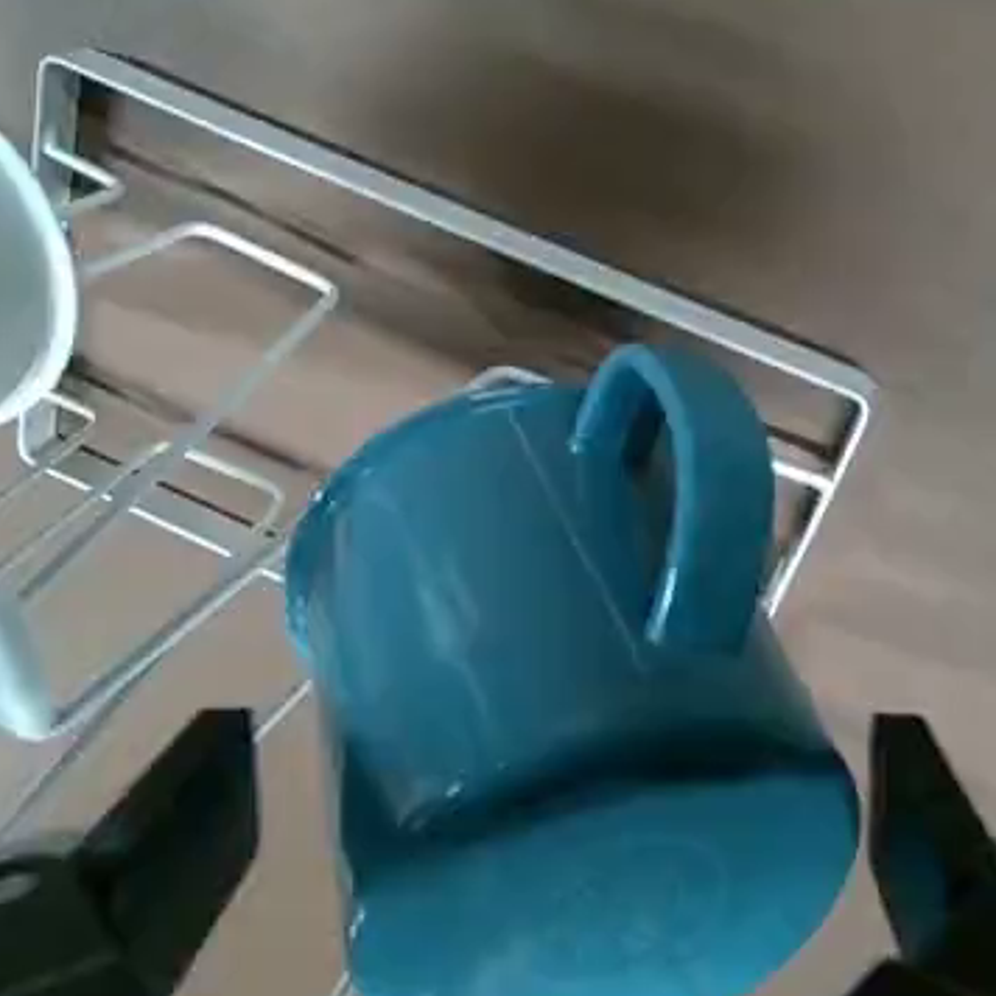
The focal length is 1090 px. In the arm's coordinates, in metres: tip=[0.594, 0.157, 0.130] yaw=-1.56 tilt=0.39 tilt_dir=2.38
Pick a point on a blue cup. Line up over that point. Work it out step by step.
Blue cup: pixel (566, 717)
Spot straight below the gripper: (568, 733)
Offset right in the picture ≈ 0.009 m
Offset up in the picture ≈ 0.026 m
Picture right, in the arm's axes = (cos(yaw), sin(yaw)) = (cos(-1.56), sin(-1.56)) = (0.011, -1.000)
Picture up, in the arm's axes = (-sin(yaw), cos(yaw)) = (1.000, 0.011)
Move = offset right × picture right + offset up × picture up = 0.009 × (0.011, -1.000) + 0.026 × (1.000, 0.011) = (0.026, -0.009) m
New position = tip + move = (0.594, 0.157) + (0.026, -0.009) = (0.620, 0.148) m
Distance to move = √(0.026² + (-0.009)²) = 0.028 m
Lined up to begin with (within 0.02 m)? 0.028 ≥ 0.02, so no
